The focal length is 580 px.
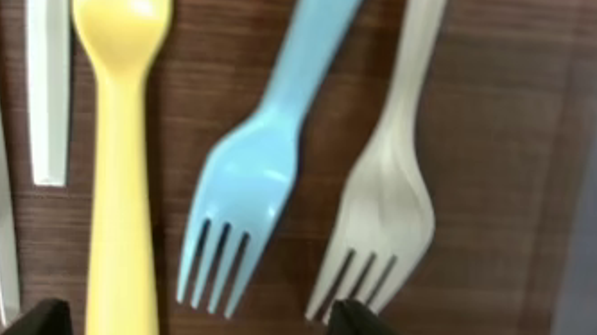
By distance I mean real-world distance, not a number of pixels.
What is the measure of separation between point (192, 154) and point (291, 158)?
2.8 centimetres

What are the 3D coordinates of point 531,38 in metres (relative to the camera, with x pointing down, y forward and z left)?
(-0.038, 0.177, -0.066)

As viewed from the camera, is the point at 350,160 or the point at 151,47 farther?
the point at 350,160

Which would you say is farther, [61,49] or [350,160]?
[350,160]

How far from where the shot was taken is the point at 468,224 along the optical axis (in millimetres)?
190

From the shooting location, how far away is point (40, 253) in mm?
162

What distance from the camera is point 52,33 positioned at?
0.145 m

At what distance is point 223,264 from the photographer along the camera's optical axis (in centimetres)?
17.5

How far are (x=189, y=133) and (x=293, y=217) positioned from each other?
40mm

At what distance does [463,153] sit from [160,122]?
0.090 meters

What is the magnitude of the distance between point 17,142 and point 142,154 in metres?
0.035

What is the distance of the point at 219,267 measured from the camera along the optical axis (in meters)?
0.175

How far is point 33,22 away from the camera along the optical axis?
14.3 cm

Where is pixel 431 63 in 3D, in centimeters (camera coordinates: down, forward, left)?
(-3.0, 17.3, -3.7)

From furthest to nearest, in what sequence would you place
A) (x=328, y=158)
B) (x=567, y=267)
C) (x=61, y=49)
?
1. (x=567, y=267)
2. (x=328, y=158)
3. (x=61, y=49)

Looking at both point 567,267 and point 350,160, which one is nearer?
point 350,160

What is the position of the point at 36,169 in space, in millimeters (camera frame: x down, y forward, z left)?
(1, 154, 73)

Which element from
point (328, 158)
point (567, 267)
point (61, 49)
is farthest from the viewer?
point (567, 267)

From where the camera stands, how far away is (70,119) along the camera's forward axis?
15.3cm

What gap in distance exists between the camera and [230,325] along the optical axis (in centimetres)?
18.1

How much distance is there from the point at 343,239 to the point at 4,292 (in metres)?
0.100

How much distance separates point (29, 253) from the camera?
0.161 metres

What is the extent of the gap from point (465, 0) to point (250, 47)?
0.062 metres
